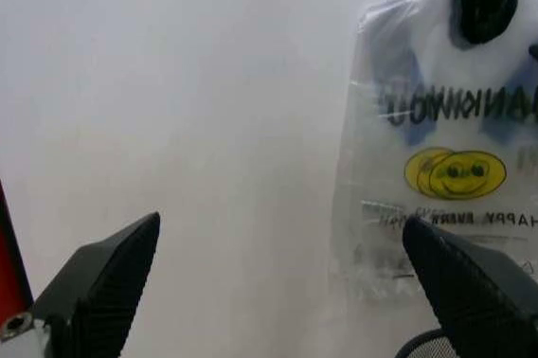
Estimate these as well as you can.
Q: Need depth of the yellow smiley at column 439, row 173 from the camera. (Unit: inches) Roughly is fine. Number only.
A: 19
